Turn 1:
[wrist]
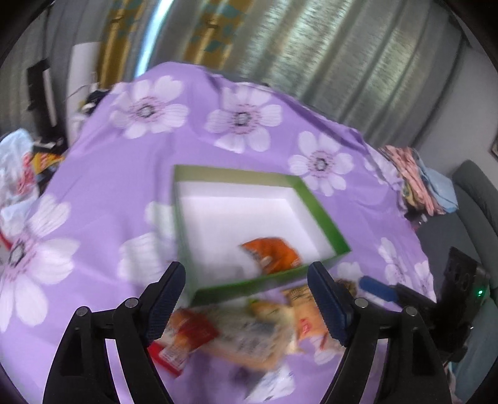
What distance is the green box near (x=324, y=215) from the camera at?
Around 0.352 meters
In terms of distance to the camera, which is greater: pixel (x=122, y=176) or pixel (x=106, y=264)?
Pixel (x=122, y=176)
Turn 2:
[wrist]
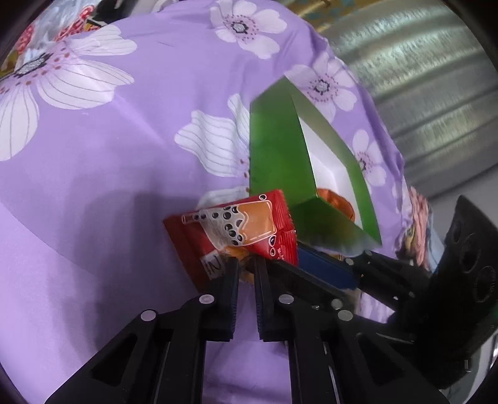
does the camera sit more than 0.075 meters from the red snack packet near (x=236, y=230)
Yes
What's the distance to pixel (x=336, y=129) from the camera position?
Around 0.512 meters
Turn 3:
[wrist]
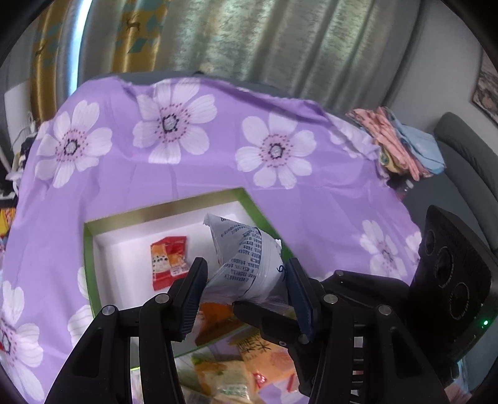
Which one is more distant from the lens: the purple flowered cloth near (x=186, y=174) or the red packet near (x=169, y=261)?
The purple flowered cloth
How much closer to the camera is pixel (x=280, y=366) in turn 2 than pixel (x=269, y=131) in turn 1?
0.413 meters
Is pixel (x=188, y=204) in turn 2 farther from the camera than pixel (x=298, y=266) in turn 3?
Yes
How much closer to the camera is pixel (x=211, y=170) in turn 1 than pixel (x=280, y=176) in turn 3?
0.194 meters
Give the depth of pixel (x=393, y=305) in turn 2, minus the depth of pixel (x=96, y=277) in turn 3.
-0.085 meters
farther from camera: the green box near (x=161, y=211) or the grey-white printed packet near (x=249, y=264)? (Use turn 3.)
The green box
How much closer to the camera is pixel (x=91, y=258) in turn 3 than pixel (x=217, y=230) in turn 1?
0.124 meters
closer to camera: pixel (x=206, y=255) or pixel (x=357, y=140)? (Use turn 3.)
Pixel (x=206, y=255)
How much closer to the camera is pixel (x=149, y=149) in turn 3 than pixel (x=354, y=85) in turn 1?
0.344 meters
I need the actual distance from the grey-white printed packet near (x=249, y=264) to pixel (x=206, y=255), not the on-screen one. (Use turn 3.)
Around 0.211 meters
